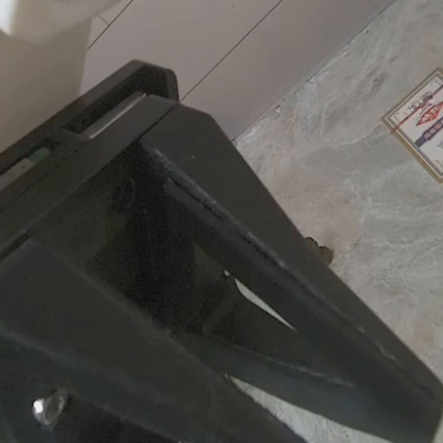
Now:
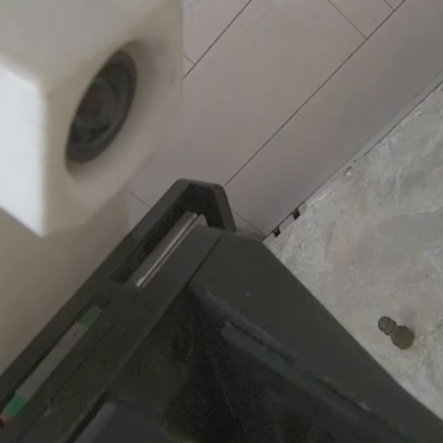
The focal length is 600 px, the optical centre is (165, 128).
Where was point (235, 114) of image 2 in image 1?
[171, 51]
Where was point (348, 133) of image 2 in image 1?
[277, 74]
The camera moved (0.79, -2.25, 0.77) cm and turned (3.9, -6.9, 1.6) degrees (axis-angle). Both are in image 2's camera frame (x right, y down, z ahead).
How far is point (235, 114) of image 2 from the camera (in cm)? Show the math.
In image 1: (171, 51)
Lens distortion: small, but non-square pixels can throw off triangulation
Depth by eye ≈ 68.4 cm
